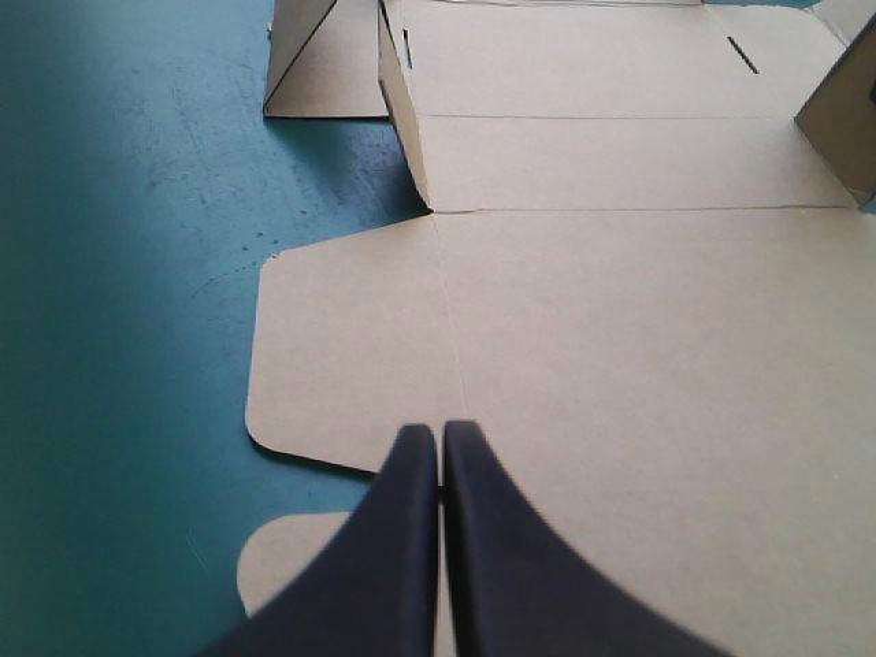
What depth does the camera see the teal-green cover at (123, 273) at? ~0.362m.
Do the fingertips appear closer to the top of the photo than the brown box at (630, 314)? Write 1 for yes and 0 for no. 0.
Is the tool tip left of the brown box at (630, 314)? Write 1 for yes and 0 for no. 1
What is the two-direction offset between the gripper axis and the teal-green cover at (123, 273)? 0.163m left; 0.045m down.
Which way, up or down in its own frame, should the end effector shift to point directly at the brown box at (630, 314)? Down.
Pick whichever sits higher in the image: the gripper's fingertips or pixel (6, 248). Pixel (6, 248).
